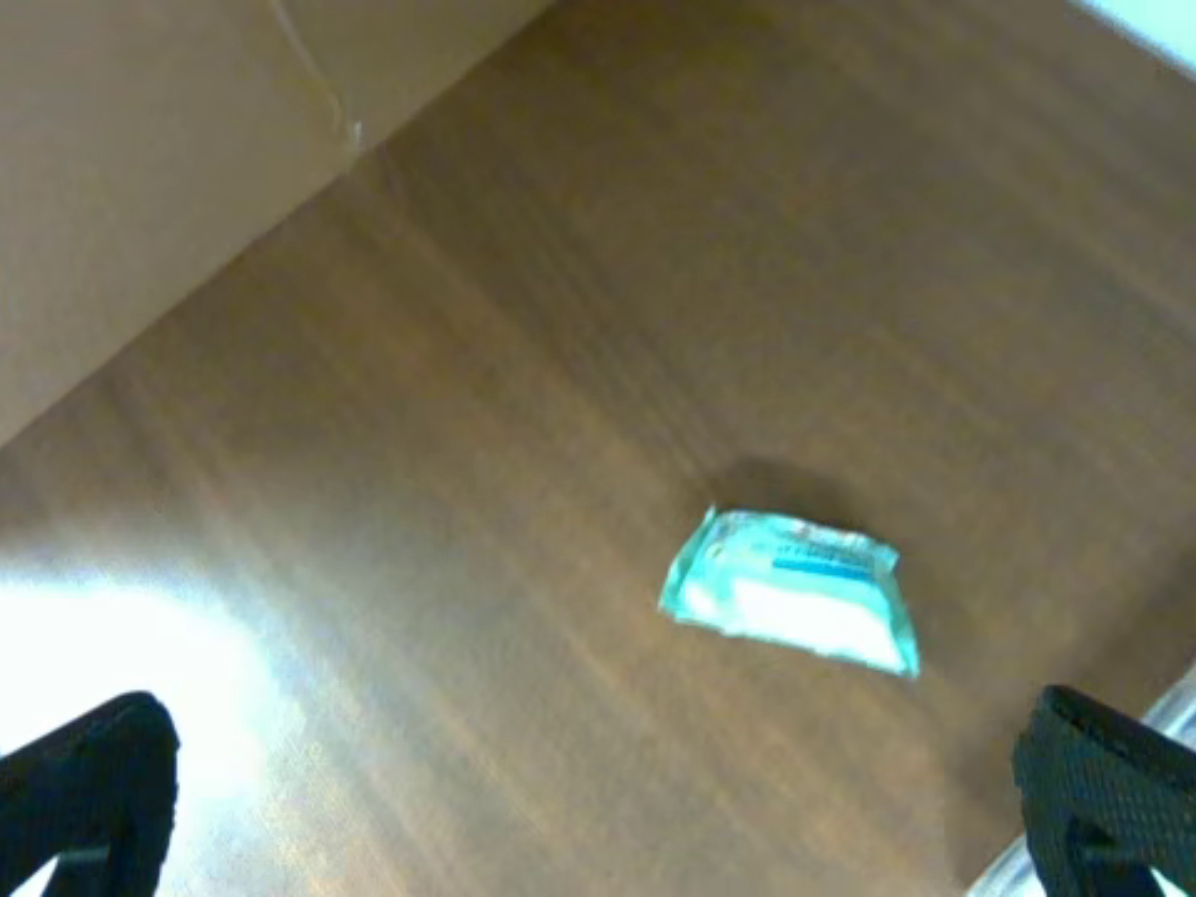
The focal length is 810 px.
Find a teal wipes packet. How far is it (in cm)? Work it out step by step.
Position in the image: (783, 581)
Edge pixels: (678, 556), (906, 610)
Span in pixels = sqrt((906 - 678)^2 + (610 - 556)^2) = 234 px
Physical span ≈ 11.4 cm
Depth = focal length * physical span / span in pixels = 810 * 11.4 / 234 = 39.5 cm
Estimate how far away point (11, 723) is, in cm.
45.5
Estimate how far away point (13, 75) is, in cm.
36.3
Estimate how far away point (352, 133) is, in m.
0.53
